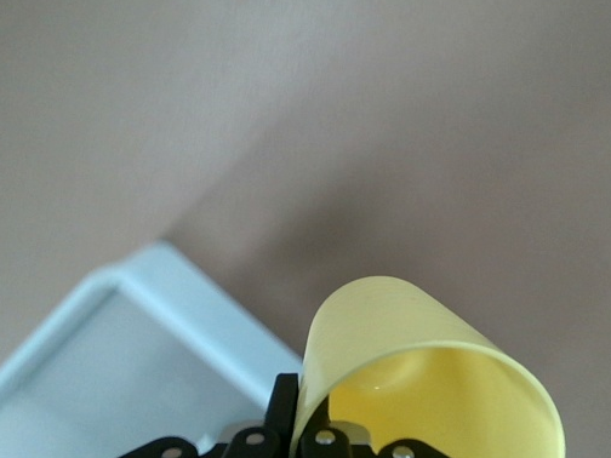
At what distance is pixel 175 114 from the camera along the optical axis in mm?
304

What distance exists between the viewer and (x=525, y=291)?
1.159 feet

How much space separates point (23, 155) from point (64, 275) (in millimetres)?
82

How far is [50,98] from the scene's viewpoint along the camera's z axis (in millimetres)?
298

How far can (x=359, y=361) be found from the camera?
5.15 inches

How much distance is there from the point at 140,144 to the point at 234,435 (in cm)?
23.3

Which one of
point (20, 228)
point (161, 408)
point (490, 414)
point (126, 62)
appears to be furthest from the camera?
point (161, 408)

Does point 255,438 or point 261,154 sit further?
point 261,154

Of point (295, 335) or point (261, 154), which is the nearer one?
point (261, 154)

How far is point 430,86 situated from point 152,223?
0.685 feet

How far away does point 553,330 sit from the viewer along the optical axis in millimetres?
363

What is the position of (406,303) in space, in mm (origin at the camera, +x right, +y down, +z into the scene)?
(38, 28, 176)

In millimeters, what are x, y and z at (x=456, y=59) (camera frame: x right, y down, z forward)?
(101, -113, 308)

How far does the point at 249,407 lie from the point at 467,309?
183 millimetres

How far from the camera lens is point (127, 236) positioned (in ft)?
1.056

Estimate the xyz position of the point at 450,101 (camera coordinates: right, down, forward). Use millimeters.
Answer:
(99, -87, 314)

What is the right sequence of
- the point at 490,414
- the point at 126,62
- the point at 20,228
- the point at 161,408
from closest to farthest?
the point at 490,414, the point at 126,62, the point at 20,228, the point at 161,408

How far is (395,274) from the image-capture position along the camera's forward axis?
343 mm

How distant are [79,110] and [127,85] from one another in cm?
3.5

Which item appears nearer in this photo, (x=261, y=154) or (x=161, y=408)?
(x=261, y=154)

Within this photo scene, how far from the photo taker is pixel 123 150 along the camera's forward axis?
30.8cm

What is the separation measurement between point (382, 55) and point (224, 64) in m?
0.102

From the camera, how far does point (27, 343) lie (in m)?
0.336
